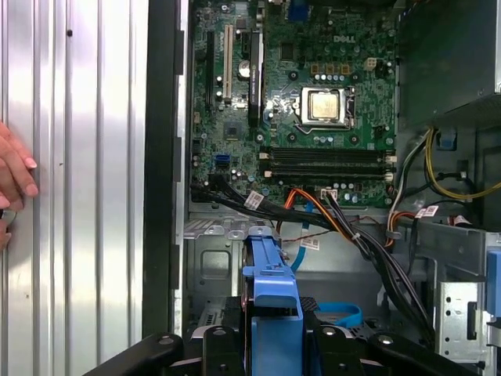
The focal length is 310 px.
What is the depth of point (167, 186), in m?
0.215
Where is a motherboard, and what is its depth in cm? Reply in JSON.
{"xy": [294, 80], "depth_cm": 37.5}
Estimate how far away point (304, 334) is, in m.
0.122
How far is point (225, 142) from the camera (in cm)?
37.3
